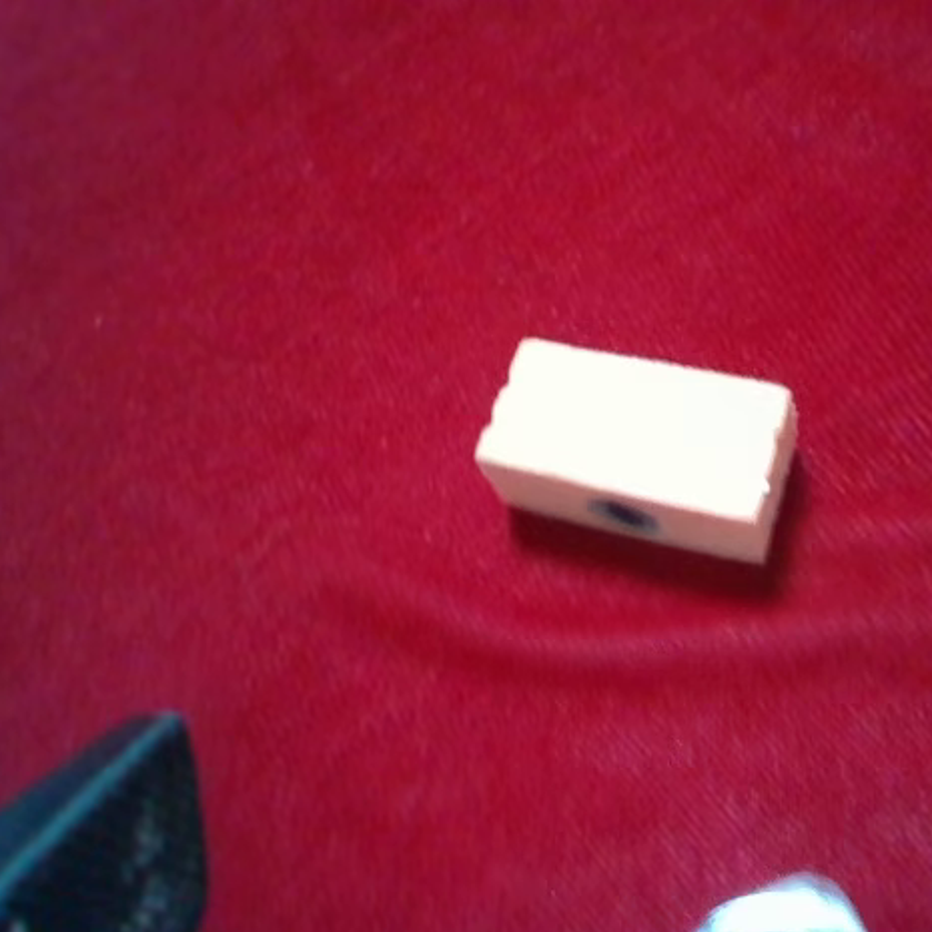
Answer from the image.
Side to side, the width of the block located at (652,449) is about 4 cm.
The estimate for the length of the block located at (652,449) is 6 cm.
